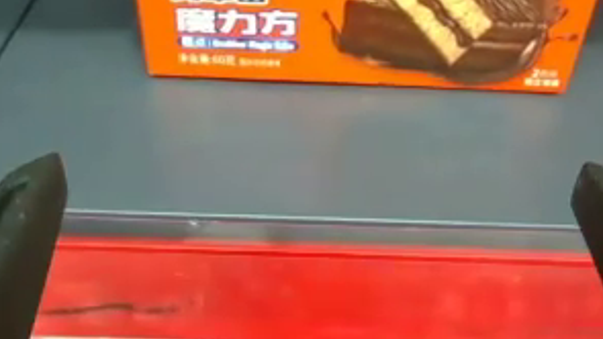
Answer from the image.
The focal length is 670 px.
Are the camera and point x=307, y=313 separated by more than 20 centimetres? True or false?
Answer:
True
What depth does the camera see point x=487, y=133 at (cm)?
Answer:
27.4 centimetres
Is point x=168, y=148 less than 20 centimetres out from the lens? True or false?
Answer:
False
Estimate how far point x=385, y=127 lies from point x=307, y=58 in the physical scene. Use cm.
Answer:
4.7 centimetres
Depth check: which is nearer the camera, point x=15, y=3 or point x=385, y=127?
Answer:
Point x=385, y=127
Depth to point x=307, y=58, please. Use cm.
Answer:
29.2 centimetres
